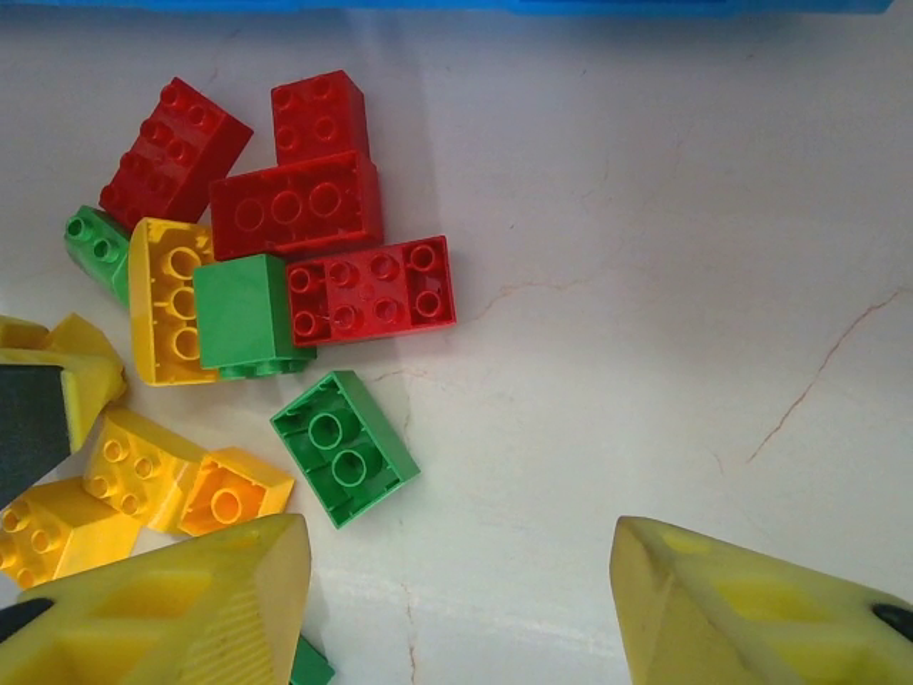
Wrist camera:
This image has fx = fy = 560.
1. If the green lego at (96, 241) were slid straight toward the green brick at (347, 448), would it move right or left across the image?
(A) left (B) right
(B) right
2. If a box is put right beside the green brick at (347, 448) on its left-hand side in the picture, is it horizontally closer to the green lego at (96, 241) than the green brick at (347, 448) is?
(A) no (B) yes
(B) yes
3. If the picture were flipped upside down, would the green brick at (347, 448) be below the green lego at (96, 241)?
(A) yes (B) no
(B) no
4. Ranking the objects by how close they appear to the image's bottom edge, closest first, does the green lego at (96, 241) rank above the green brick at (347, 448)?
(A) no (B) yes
(A) no
